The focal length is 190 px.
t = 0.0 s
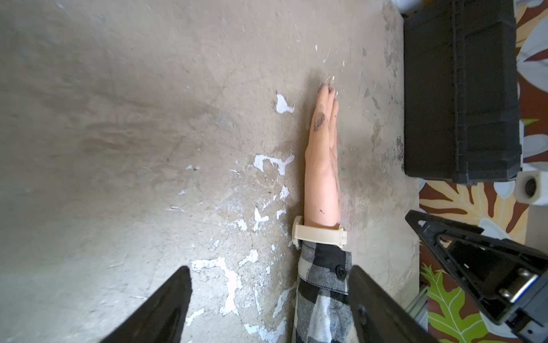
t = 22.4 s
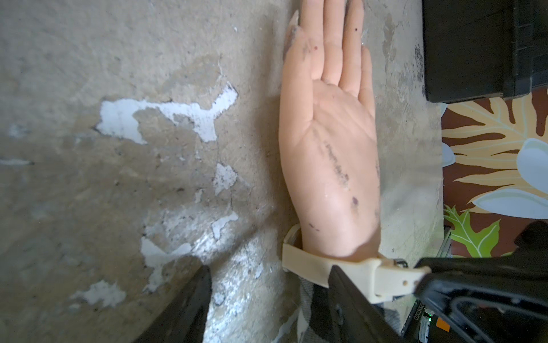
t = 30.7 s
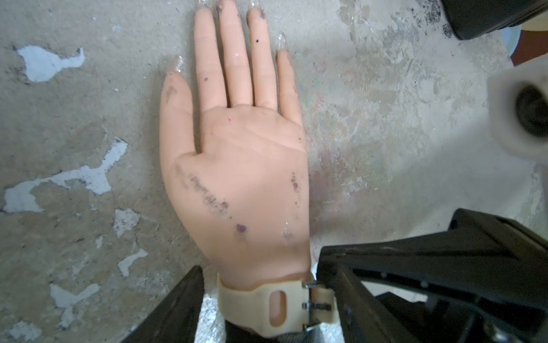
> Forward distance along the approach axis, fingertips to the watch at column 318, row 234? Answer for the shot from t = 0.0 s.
9.0 centimeters
